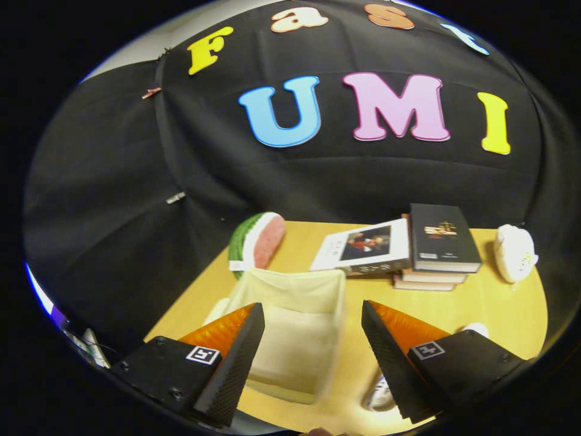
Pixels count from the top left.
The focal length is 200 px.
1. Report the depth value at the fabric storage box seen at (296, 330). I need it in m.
around 0.391 m
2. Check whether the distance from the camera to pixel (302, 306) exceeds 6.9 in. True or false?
true
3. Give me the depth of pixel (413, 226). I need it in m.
around 0.446 m
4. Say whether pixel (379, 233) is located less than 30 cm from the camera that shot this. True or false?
false
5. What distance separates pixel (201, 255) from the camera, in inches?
around 43.3 in
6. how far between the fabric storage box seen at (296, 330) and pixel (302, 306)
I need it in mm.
around 72 mm
